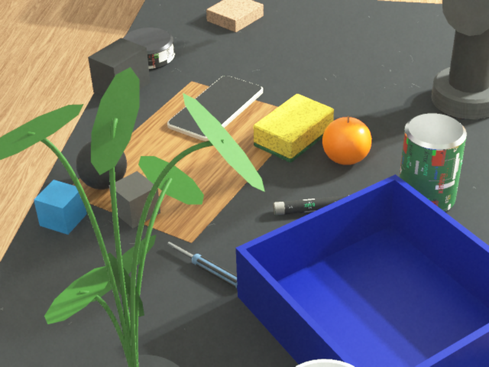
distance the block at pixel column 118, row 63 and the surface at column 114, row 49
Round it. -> 0.04 m.
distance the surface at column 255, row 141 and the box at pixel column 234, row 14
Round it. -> 0.36 m.
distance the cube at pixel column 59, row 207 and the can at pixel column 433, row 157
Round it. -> 0.46 m.
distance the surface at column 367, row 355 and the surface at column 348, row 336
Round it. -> 0.03 m.
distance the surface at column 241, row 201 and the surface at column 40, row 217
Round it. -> 0.25 m.
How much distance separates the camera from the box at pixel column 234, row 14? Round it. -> 1.47 m.
